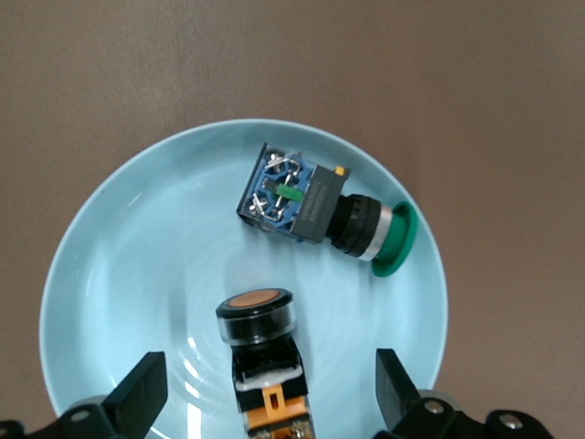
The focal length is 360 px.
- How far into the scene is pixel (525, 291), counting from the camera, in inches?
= 8.3
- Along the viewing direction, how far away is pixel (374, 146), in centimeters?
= 19.1
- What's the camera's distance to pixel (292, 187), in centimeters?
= 15.4
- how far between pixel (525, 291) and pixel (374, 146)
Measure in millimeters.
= 126
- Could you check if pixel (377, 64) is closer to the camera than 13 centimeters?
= No
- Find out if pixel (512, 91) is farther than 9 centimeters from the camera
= Yes
